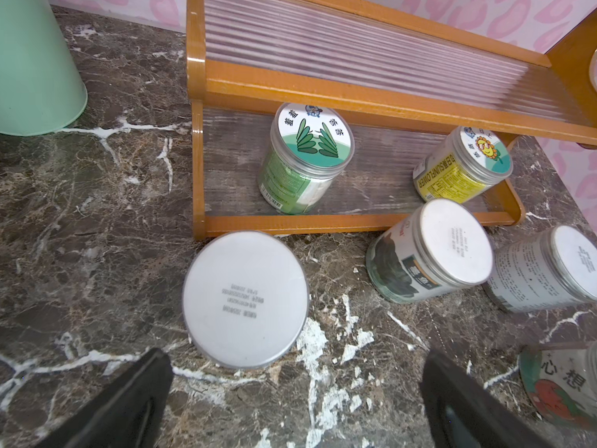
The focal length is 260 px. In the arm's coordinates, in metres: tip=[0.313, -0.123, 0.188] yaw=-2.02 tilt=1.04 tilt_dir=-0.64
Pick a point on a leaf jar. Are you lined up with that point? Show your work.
Leaf jar: at (311, 149)
Where the gripper would land if lowered straight down: (257, 369)
Offset right in the picture ≈ 0.036 m
Offset up in the picture ≈ 0.164 m
Picture right, in the arm's axes = (cos(yaw), sin(yaw)) = (cos(-2.02), sin(-2.02)) = (-0.434, -0.901)
Picture up, in the arm's axes = (-sin(yaw), cos(yaw)) = (0.901, -0.434)
Move = offset right · picture right + offset up · picture up = 0.036 · (-0.434, -0.901) + 0.164 · (0.901, -0.434) = (0.132, -0.104) m
Target = tip + move = (0.313, -0.123) + (0.132, -0.104) = (0.445, -0.227) m
Distance to move = √(0.132² + (-0.104)²) = 0.168 m
Lined up (within 0.02 m)? 0.168 ≥ 0.02, so no
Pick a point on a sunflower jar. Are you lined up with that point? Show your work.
Sunflower jar: at (470, 162)
Where the gripper would land if lowered straight down: (257, 369)
Offset right in the picture ≈ 0.243 m
Offset up in the picture ≈ 0.205 m
Picture right, in the arm's axes = (cos(yaw), sin(yaw)) = (cos(-2.02), sin(-2.02)) = (-0.434, -0.901)
Picture up, in the arm's axes = (-sin(yaw), cos(yaw)) = (0.901, -0.434)
Move = offset right · picture right + offset up · picture up = 0.243 · (-0.434, -0.901) + 0.205 · (0.901, -0.434) = (0.079, -0.308) m
Target = tip + move = (0.313, -0.123) + (0.079, -0.308) = (0.392, -0.431) m
Distance to move = √(0.079² + (-0.308)²) = 0.318 m
Lined up (within 0.02 m)? 0.318 ≥ 0.02, so no
